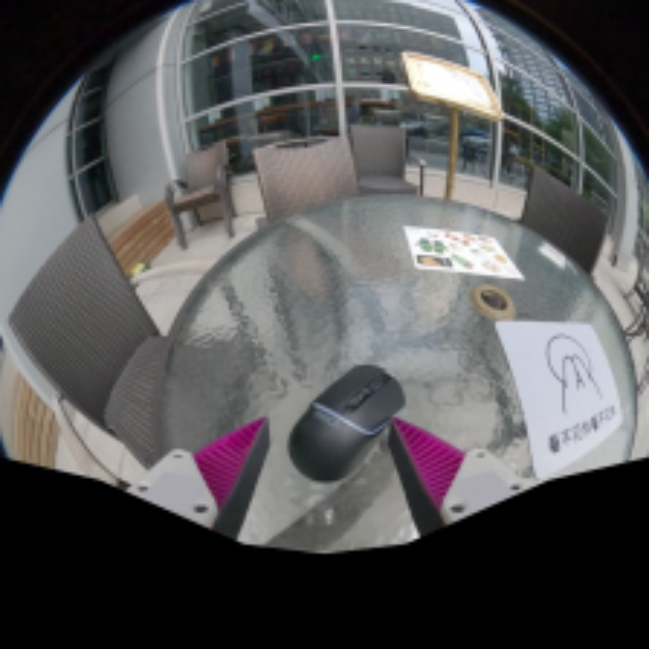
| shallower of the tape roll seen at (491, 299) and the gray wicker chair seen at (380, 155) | The tape roll. |
